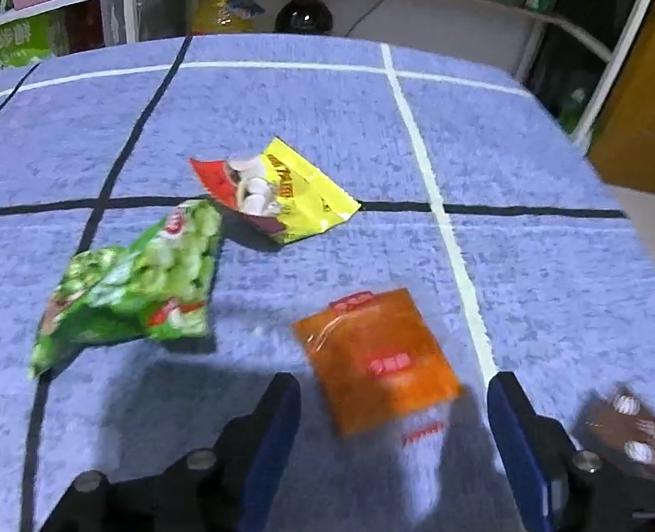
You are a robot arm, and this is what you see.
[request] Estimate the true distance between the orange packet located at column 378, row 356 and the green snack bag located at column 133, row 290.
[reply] 3.2 inches
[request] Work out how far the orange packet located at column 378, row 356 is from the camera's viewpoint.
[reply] 5.2 inches
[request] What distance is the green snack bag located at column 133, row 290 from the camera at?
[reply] 4.5 inches
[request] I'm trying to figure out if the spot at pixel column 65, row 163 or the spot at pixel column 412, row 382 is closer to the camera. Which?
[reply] The spot at pixel column 412, row 382
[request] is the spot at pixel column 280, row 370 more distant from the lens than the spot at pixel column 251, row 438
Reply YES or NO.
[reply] YES
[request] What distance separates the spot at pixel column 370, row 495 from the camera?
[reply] 4.2 inches
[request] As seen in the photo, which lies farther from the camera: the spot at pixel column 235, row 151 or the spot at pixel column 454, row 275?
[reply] The spot at pixel column 235, row 151
